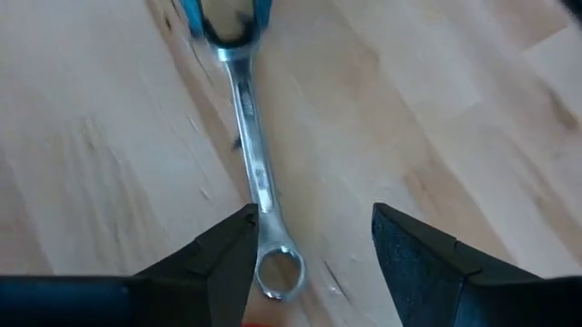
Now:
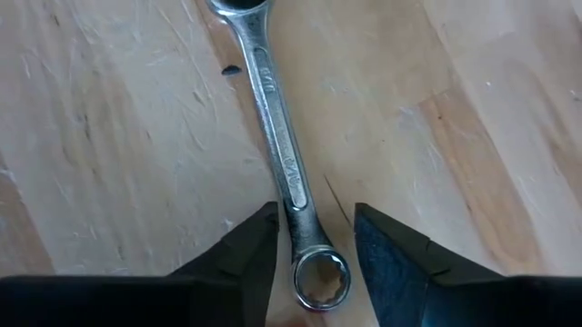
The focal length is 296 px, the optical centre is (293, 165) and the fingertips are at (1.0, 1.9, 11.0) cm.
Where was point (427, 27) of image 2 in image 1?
[402, 108]
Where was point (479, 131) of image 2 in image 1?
[463, 198]
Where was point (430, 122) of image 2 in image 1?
[414, 194]
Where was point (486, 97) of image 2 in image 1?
[464, 164]
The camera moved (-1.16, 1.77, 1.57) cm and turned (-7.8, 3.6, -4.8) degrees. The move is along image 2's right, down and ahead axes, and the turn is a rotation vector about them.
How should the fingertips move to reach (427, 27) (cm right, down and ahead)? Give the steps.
Match in image 1: (402, 108)
Lens distortion: small
Corrected for the turn = (402, 108) rotated by (7.8, -3.6, 4.8) degrees = (391, 75)
Disparity in y = 75 - 27 = 48 px
Pixels from centre = 75 - 165 = -90 px
Depth = (focal length * move down - pixels from centre * move ahead) / disparity = (296 * 1.77 - (-90) * 1.57) / 48 = (523.92 - (-141.3)) / 48 = 665.22 / 48 = 13.9 cm
Right of the camera ~ 6.4 cm
Down from the camera ~ -6.6 cm
From the fingertips = (right, down, depth) - fingertips = (6.4, -6.6, 13.9) - (1.0, 1.9, 11.0) = (5.4, -8.5, 2.9) cm
Between the fingers? no
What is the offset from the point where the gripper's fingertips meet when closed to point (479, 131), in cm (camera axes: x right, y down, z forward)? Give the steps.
Match in image 1: (463, 198)
Lens distortion: small
Corrected for the turn = (463, 198) rotated by (7.8, -3.6, 4.8) degrees = (436, 170)
Disparity in x = 436 - 479 = -43 px
Pixels from centre = 436 - 293 = 143 px
Depth = (focal length * move right - pixels from centre * move ahead) / disparity = (296 * (-1.16) - 143 * 1.57) / (-43) = (-343.36 - 224.51) / (-43) = -567.87 / (-43) = 13.2 cm
Right of the camera = (x - centre x) * depth / focal length = (479 - 293) * 13.2 / 296 = 8.3 cm
Down from the camera = (y - centre y) * depth / focal length = (131 - 165) * 13.2 / 296 = -1.5 cm
From the fingertips = (right, down, depth) - fingertips = (8.3, -1.5, 13.2) - (1.0, 1.9, 11.0) = (7.3, -3.4, 2.2) cm
Between the fingers? no
